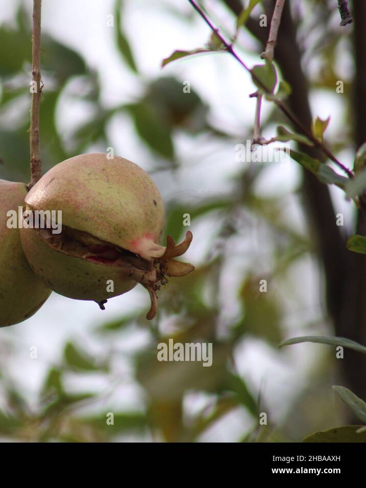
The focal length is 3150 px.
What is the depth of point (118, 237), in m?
1.435
